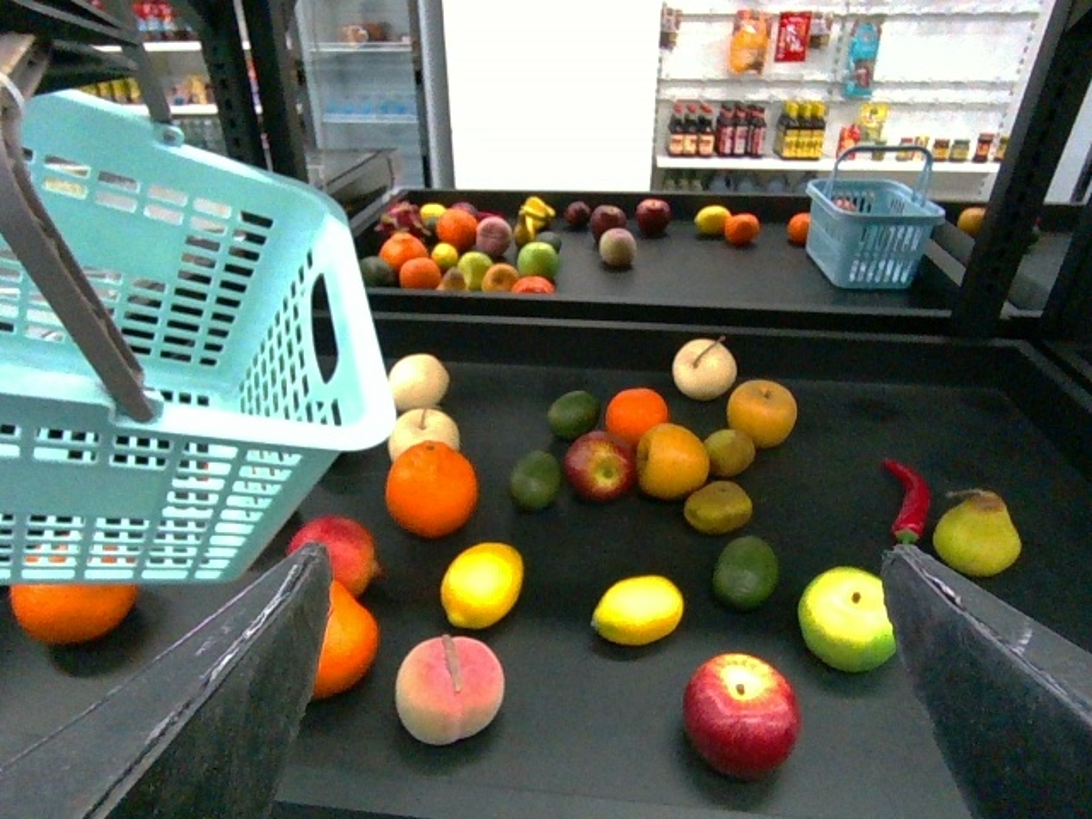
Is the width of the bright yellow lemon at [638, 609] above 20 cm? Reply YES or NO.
NO

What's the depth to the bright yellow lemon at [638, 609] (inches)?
23.9 in

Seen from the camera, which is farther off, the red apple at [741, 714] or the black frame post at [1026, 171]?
the black frame post

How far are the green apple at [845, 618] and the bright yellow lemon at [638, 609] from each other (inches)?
6.9 in

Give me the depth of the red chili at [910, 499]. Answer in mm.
796 mm

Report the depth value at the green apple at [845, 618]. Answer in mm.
577 mm

